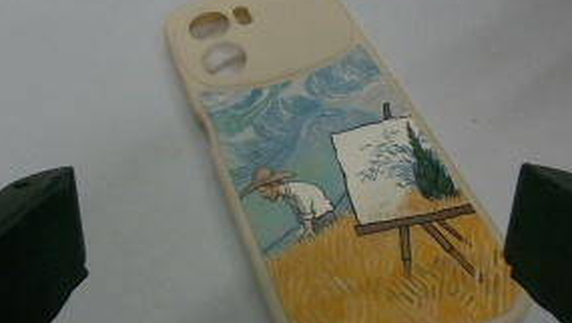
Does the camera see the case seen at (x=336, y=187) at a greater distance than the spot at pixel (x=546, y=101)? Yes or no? no
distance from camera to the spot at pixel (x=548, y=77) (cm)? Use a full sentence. Relative to the camera, the spot at pixel (x=548, y=77) sits at a depth of 20.0 cm.
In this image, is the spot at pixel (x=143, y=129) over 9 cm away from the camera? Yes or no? yes
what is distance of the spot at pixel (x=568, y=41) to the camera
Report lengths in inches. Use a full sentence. The depth of the spot at pixel (x=568, y=41) is 8.4 in.
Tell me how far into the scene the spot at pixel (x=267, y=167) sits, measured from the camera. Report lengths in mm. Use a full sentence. Looking through the camera, the spot at pixel (x=267, y=167) is about 157 mm away.
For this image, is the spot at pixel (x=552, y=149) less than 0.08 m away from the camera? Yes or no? no
